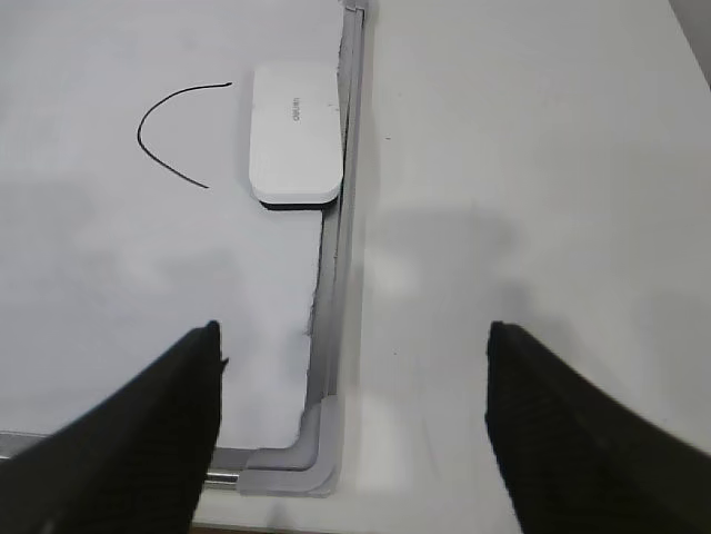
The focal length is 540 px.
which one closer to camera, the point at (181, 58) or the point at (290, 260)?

Weighing the point at (181, 58) against the point at (290, 260) for camera distance, the nearer is the point at (290, 260).

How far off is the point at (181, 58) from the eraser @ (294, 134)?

The vector from the eraser @ (294, 134) to the point at (181, 58) has a length of 14.6 cm.

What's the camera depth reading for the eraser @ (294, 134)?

In this image, the depth of the eraser @ (294, 134) is roughly 37.2 cm.

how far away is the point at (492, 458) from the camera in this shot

The range from the camera to the point at (492, 458) is 29.7 cm.

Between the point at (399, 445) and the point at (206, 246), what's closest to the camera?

Between the point at (399, 445) and the point at (206, 246), the one closer to the camera is the point at (399, 445).

